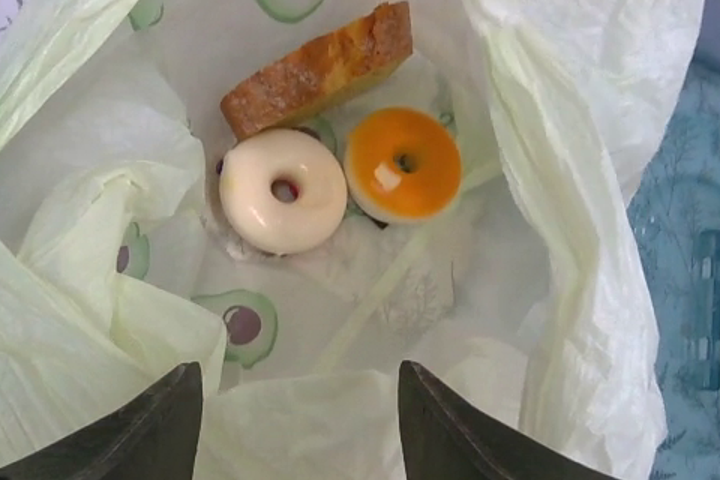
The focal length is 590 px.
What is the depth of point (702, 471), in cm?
36.5
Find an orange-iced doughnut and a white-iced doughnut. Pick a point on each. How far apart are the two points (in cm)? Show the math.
Orange-iced doughnut: at (402, 159), depth ≈ 32.6 cm
White-iced doughnut: at (282, 182), depth ≈ 32.0 cm
Difference across the image ≈ 6.8 cm
Depth difference = 32.6 - 32.0 = 0.6 cm
Straight-line distance = sqrt(difference across the image^2 + depth difference^2) = sqrt(6.8^2 + 0.6^2) = 6.8 cm
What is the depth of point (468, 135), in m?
0.356
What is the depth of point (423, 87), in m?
0.348
